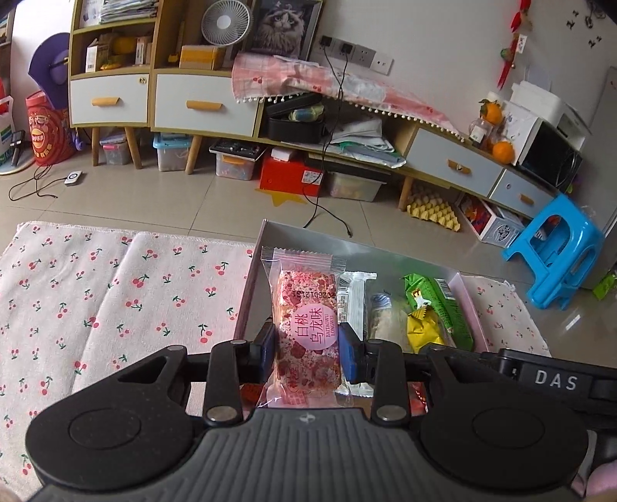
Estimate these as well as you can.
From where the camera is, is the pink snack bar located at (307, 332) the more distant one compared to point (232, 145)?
No.
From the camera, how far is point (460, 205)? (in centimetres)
The camera is 139.4cm from point (460, 205).
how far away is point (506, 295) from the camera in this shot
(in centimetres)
38.9cm, roughly.
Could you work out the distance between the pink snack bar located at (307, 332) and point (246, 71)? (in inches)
About 35.3in apart.
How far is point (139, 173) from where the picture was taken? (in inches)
It's about 37.0in away.
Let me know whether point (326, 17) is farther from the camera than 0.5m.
Yes.
